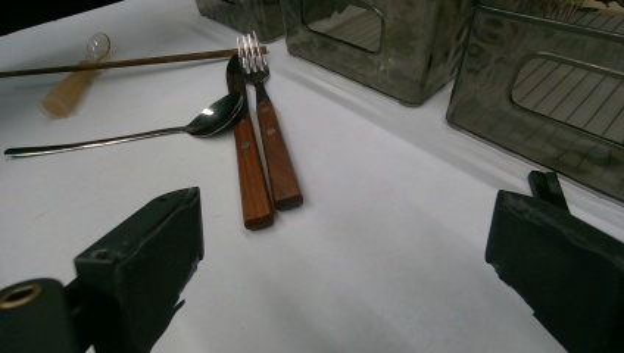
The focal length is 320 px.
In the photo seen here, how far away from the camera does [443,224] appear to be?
165 mm

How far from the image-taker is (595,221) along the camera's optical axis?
6.21 inches

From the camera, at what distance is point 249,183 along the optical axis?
186 mm

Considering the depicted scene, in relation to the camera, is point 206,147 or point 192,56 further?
point 192,56

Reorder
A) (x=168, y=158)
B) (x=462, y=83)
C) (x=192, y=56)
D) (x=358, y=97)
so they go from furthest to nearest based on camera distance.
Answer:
(x=192, y=56), (x=358, y=97), (x=168, y=158), (x=462, y=83)

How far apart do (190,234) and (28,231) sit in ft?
0.586

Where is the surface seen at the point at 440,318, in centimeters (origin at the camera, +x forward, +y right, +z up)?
(13.4, 5.4, -6.0)

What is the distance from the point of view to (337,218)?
174 mm

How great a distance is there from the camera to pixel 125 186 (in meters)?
0.208

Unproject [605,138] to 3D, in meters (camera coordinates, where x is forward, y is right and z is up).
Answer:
(0.153, 0.142, 0.018)

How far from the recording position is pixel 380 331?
0.436 ft

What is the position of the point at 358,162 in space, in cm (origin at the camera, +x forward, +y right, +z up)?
(20.1, 2.9, 0.9)

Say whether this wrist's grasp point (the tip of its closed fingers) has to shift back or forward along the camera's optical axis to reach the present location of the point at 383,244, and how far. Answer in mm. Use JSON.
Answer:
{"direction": "forward", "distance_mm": 48}

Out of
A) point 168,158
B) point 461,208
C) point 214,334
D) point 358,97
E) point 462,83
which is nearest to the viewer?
point 214,334

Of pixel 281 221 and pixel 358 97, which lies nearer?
pixel 281 221

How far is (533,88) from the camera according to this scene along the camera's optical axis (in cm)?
23.1

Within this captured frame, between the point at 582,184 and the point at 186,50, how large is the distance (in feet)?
1.170

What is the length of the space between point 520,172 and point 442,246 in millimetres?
72

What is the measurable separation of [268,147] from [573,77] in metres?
0.231

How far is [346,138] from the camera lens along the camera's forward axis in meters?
0.217

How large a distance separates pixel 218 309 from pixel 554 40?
197mm

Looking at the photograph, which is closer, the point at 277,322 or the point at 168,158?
the point at 277,322

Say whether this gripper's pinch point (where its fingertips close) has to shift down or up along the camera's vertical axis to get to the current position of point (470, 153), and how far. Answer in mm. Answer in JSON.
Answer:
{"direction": "up", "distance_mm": 21}

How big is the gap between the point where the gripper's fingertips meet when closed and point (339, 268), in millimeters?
56

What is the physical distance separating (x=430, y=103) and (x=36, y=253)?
26.7cm

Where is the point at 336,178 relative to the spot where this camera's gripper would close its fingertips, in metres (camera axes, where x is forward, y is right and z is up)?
(0.082, 0.006, 0.005)

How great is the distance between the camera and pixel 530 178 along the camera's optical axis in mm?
177
